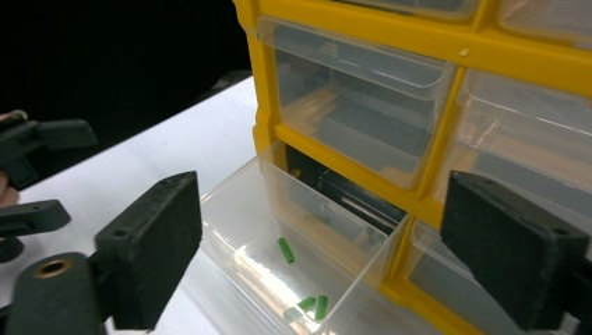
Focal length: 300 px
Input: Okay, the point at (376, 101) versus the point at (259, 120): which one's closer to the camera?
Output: The point at (376, 101)
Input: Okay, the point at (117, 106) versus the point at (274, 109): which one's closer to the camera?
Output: The point at (274, 109)
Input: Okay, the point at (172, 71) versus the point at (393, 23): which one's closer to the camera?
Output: The point at (393, 23)
